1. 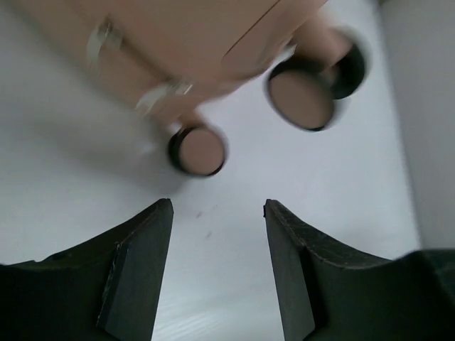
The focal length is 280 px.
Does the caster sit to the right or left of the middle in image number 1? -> right
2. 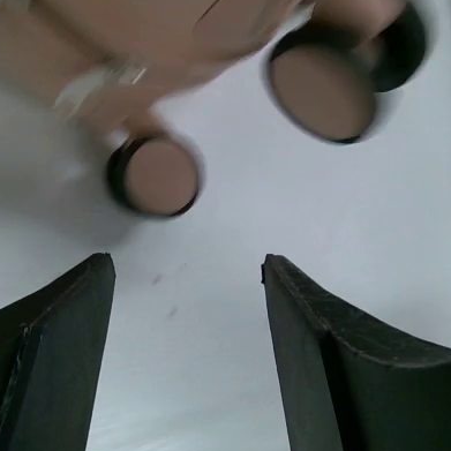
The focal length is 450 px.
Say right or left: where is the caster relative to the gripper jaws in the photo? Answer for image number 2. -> right
